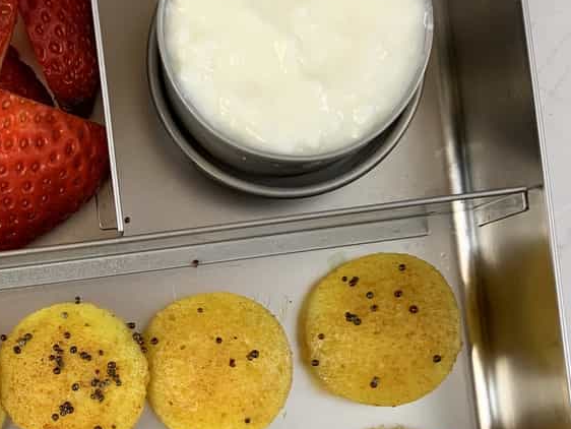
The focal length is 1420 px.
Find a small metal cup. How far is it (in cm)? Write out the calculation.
Location: (265, 159)
Endpoints: (157, 9), (382, 156)
Size in the image = sqrt((382 - 157)**2 + (156 - 9)**2) = 269 px
Physical size ~ 4.8 cm
Distance from the camera = focal length * physical size / size in the image = 1420 * 4.8 / 269 = 25.3 cm
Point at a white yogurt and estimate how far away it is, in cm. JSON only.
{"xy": [298, 25], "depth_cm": 24.5}
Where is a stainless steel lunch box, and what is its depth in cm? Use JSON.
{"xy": [138, 268], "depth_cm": 28.0}
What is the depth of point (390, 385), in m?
0.272
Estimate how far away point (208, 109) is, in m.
0.248
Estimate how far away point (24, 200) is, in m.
0.257
